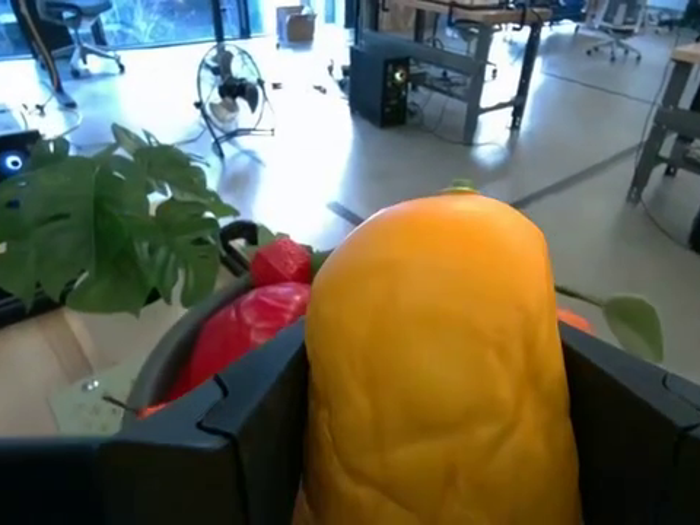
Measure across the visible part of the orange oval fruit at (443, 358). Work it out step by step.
Actual size ≈ 4.3 cm
Opposite edges: (309, 358), (562, 358)
Apparent size = 562 − 309 = 253 px
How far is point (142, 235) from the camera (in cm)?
35.3
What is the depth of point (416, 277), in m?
0.08
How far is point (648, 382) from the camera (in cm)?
7.1
